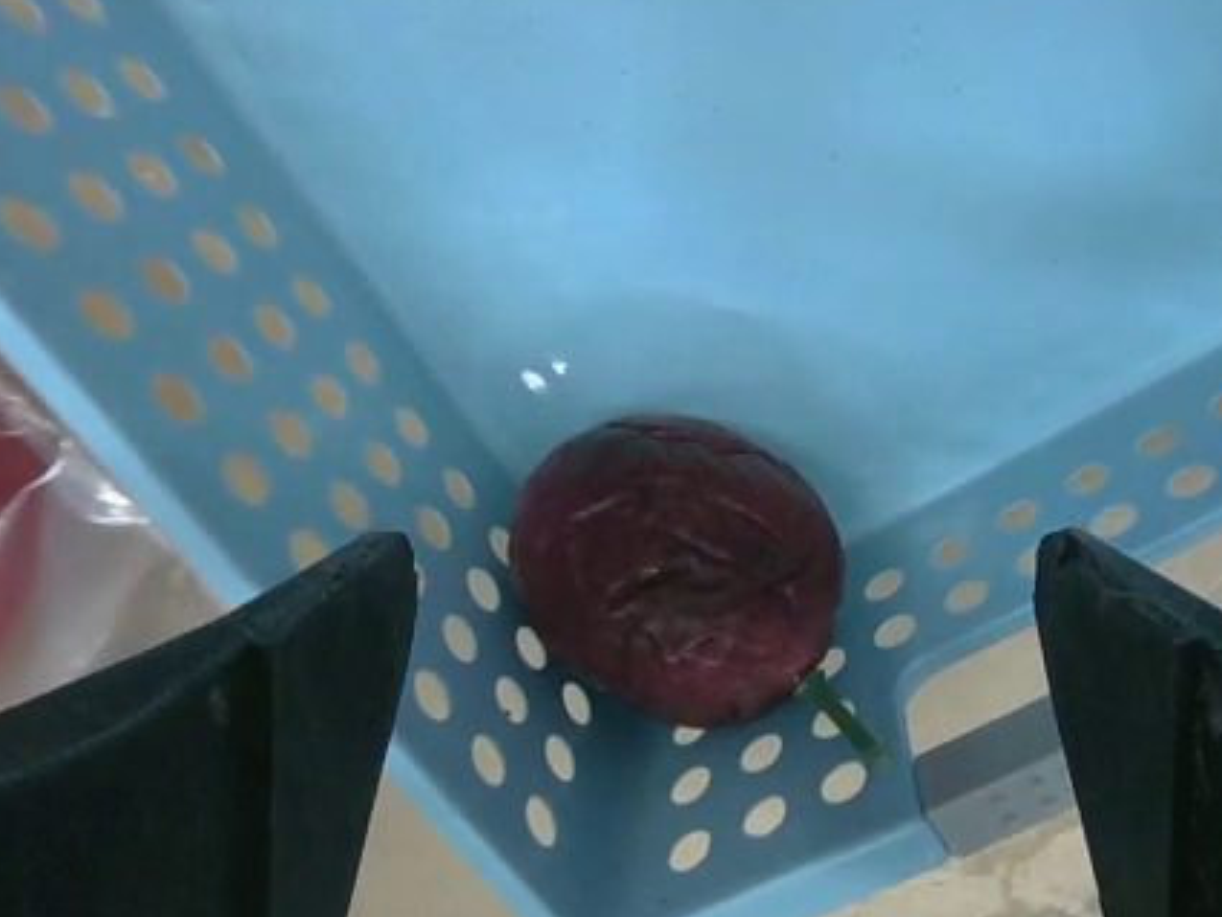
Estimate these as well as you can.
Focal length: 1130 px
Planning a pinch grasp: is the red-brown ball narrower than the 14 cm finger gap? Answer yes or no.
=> Yes.
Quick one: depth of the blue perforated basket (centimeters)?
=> 17.0 cm.
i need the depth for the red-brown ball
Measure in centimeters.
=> 18.3 cm.
